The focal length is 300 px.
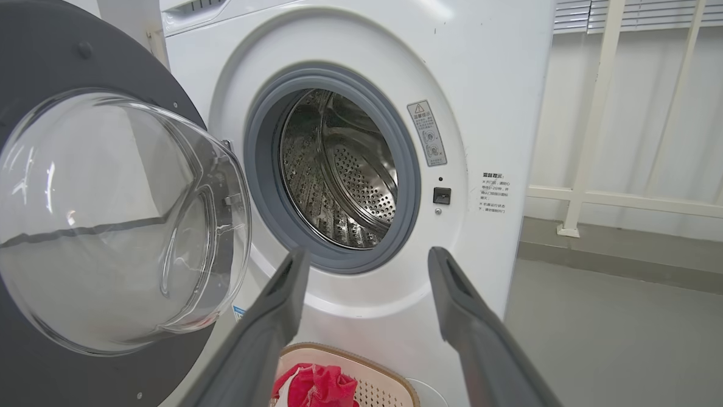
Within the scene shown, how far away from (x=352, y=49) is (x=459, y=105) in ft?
0.534

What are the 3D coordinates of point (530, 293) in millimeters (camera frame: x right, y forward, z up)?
(556, 962, -295)

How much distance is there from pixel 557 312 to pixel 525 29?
0.865 m

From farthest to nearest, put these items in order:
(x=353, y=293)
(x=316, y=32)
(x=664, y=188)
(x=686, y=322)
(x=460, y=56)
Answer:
1. (x=664, y=188)
2. (x=686, y=322)
3. (x=353, y=293)
4. (x=316, y=32)
5. (x=460, y=56)

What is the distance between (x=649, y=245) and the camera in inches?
42.94

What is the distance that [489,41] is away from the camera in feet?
1.045

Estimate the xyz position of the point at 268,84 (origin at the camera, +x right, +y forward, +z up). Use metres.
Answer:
(-0.150, 0.495, 0.189)

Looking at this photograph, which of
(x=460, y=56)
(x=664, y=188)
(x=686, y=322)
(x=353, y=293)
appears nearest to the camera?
(x=460, y=56)

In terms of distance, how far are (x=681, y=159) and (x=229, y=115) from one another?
1.493 meters

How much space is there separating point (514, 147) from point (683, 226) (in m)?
1.358

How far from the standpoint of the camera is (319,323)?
1.919 feet

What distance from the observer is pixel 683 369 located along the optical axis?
0.647 meters

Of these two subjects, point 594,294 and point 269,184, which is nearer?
point 269,184

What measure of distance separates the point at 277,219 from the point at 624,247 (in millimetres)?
1249

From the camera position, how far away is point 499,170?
1.137 ft

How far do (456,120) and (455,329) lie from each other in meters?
0.315

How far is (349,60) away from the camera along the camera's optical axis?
41.4 cm

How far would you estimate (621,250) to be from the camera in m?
1.068

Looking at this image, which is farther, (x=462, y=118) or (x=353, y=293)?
(x=353, y=293)

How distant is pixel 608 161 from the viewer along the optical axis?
3.917ft

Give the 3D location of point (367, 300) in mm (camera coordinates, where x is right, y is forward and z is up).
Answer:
(9, 529, -175)

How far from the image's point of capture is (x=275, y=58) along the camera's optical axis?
470 mm
